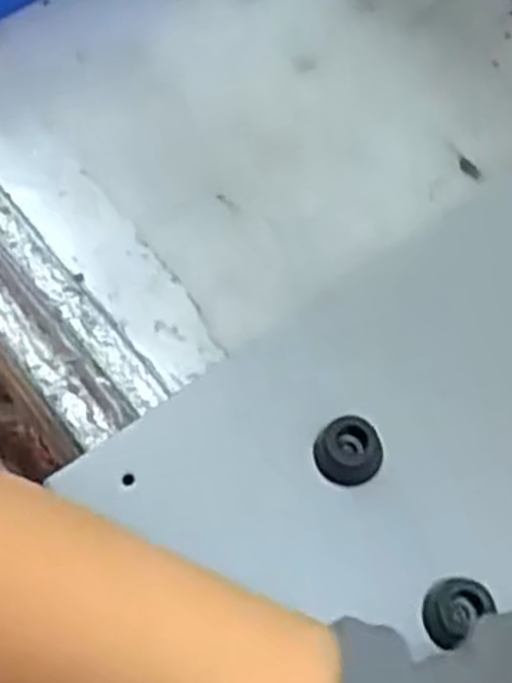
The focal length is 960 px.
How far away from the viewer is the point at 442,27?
47.3 centimetres

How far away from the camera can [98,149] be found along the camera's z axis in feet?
1.45

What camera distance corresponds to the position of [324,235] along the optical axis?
41.8 cm

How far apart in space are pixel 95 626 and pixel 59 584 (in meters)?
0.02

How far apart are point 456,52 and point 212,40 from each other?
0.12m

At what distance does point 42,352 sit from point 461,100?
0.23 metres

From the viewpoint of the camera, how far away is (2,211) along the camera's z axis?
0.42 meters

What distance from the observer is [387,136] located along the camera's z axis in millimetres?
447

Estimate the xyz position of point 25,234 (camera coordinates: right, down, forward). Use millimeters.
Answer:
(-101, -48, 420)

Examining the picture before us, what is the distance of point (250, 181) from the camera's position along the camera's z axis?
0.43 metres

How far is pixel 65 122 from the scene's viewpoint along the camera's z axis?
44.8cm

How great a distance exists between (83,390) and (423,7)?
262 mm

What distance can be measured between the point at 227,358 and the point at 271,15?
19.2cm

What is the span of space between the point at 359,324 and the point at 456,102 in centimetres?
13.7

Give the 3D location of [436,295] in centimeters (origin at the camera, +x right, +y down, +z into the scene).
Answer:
(7.5, -2.0, 39.8)

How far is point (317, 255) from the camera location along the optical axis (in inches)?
16.26

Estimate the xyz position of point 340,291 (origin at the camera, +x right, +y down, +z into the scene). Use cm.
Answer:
(3.6, -2.2, 40.5)

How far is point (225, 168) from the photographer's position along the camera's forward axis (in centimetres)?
43.6
